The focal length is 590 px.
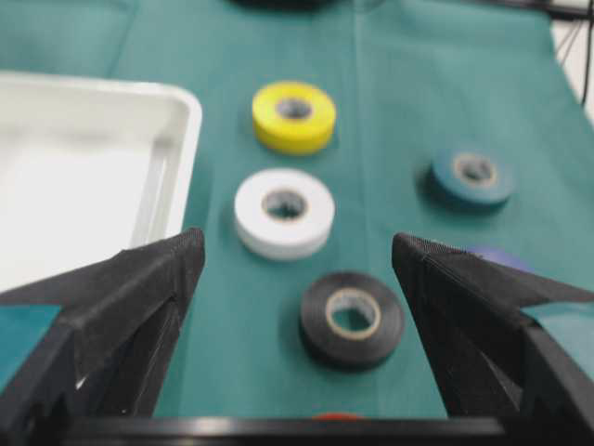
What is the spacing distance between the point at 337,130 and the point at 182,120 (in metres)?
0.142

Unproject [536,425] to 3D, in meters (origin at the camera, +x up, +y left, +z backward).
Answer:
(-0.032, -0.039, -0.091)

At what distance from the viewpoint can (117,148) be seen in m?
0.491

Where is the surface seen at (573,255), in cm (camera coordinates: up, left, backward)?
(-2.9, -22.7, -46.6)

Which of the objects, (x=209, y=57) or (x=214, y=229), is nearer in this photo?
(x=214, y=229)

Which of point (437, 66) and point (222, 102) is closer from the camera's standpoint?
point (222, 102)

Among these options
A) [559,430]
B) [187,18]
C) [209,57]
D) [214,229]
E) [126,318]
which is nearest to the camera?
[559,430]

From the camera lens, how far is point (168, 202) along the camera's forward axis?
433 millimetres

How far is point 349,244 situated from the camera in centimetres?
45.0

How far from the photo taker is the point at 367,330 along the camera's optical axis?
40.2cm

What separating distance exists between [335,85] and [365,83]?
0.103ft

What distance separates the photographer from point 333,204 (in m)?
0.452

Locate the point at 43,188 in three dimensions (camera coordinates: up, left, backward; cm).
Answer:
(2.4, 18.8, -45.5)

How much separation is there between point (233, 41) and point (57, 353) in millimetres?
567

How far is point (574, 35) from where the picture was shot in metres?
0.696

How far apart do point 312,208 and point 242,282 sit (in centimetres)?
7.9

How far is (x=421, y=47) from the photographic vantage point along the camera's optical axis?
645 mm

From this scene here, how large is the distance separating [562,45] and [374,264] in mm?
424

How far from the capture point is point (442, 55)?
63.9 centimetres

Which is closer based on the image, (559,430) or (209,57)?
(559,430)

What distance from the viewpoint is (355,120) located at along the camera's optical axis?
551 mm

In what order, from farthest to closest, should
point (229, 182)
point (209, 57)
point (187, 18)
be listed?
point (187, 18), point (209, 57), point (229, 182)

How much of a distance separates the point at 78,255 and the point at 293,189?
0.166m
